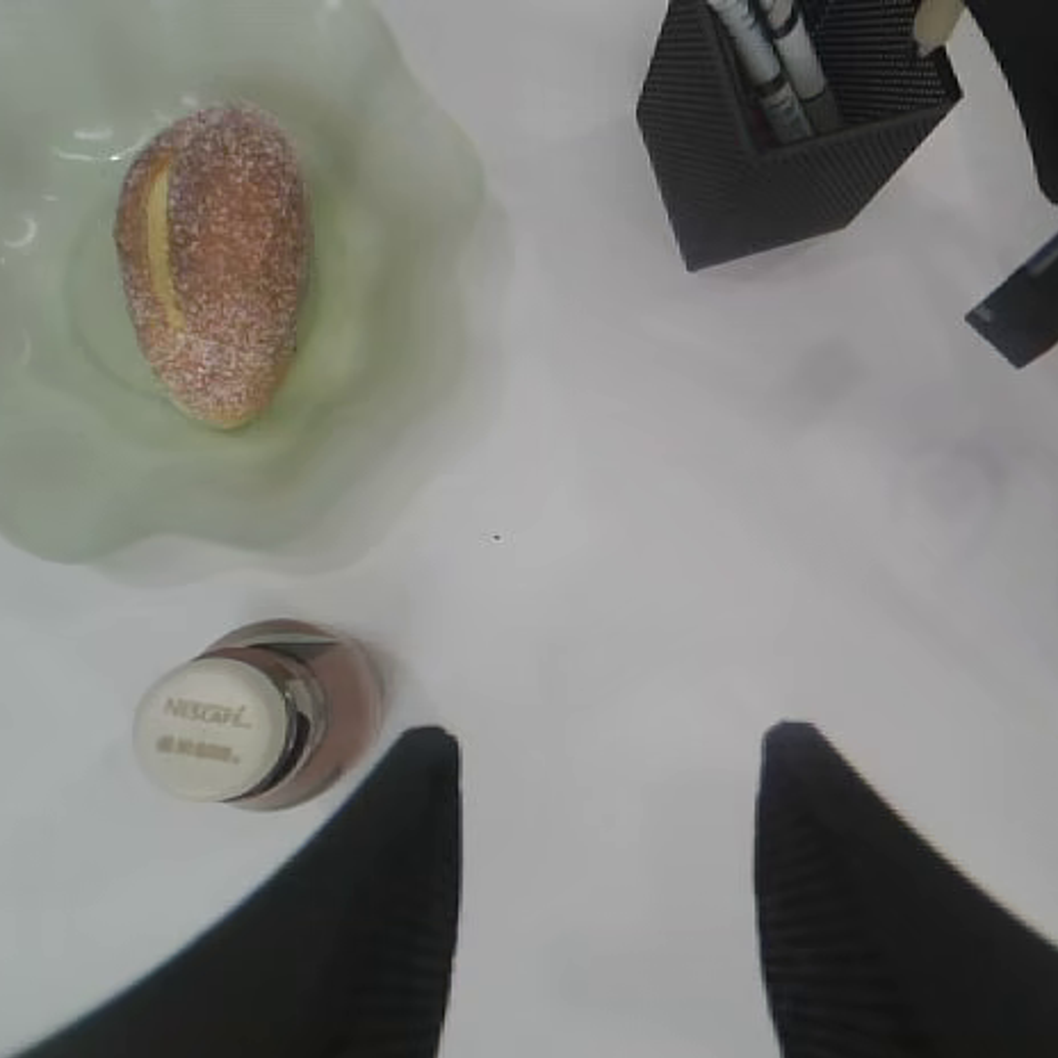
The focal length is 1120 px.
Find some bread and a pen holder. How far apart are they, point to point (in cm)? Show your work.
Bread: at (210, 233), depth ≈ 36.9 cm
Pen holder: at (742, 194), depth ≈ 37.8 cm
Gap across the image ≈ 17.6 cm
Depth gap = 37.8 - 36.9 = 0.9 cm
Straight-line distance = √(gap across the image² + depth gap²) = √(17.6² + 0.9²) = 17.6 cm
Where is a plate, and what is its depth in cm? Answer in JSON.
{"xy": [7, 112], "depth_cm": 40.8}
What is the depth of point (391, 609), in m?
0.43
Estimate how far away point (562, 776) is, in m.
0.42
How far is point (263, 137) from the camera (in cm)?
38.9
